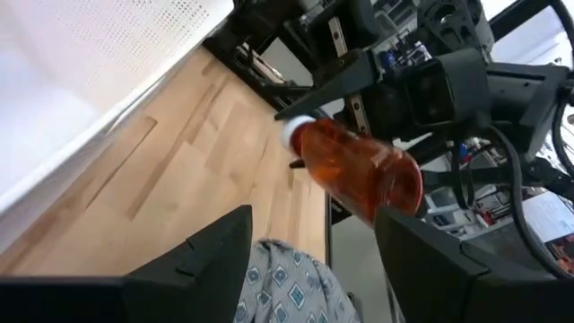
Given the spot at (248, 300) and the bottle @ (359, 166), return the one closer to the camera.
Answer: the bottle @ (359, 166)
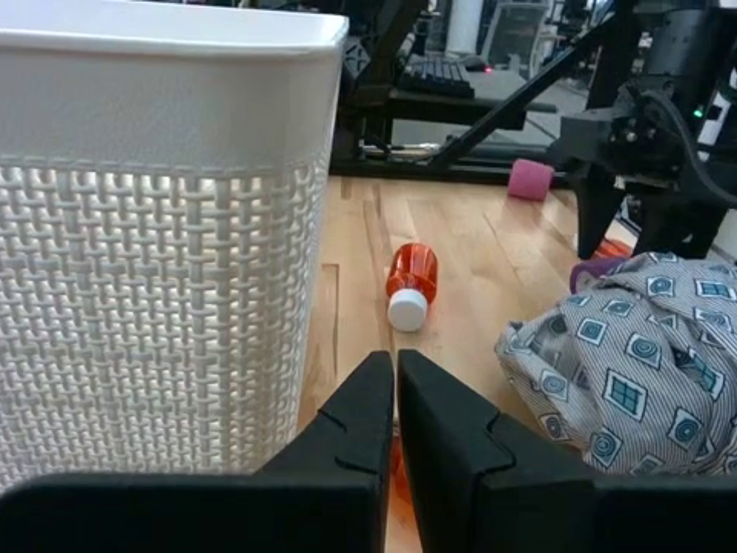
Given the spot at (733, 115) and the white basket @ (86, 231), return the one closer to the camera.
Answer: the white basket @ (86, 231)
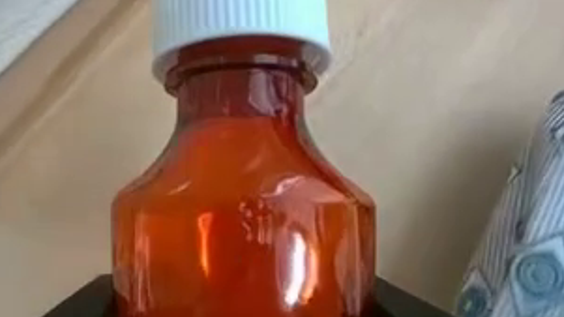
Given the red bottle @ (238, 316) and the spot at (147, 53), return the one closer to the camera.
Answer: the red bottle @ (238, 316)
